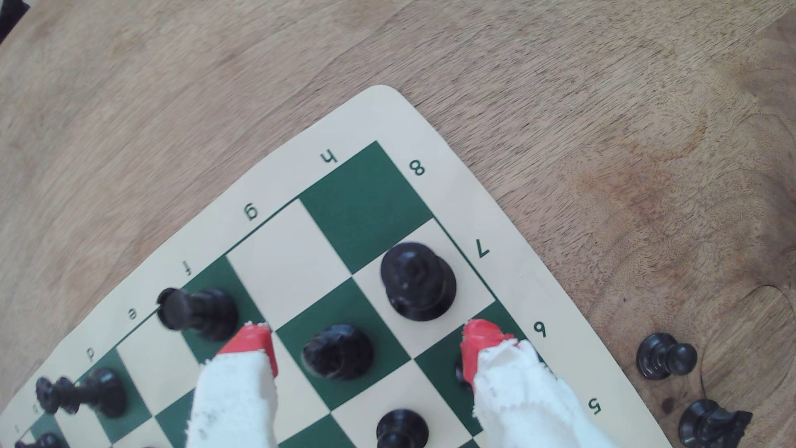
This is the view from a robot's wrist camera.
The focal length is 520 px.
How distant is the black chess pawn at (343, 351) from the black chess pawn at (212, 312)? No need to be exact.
0.05 m
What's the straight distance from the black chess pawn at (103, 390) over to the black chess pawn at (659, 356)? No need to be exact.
0.23 m
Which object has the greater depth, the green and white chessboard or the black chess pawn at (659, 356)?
the green and white chessboard
